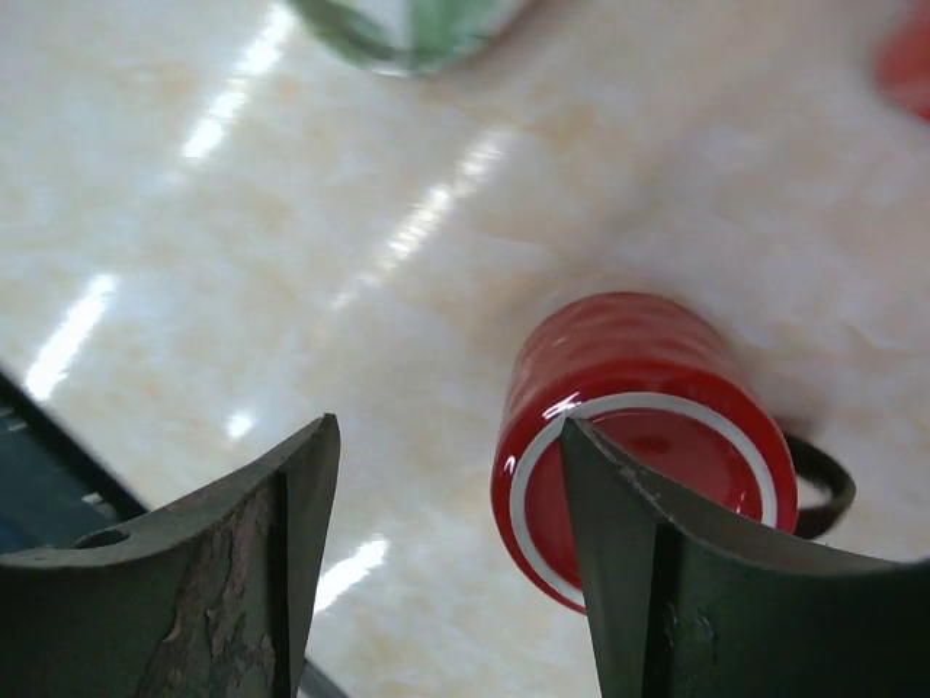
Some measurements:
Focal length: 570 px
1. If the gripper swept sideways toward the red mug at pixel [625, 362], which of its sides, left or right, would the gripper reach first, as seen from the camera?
Left.
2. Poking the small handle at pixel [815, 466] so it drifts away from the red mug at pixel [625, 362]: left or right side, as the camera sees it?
Left.
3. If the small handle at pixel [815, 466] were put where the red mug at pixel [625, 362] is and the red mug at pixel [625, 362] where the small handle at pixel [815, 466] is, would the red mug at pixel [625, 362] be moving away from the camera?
Yes.
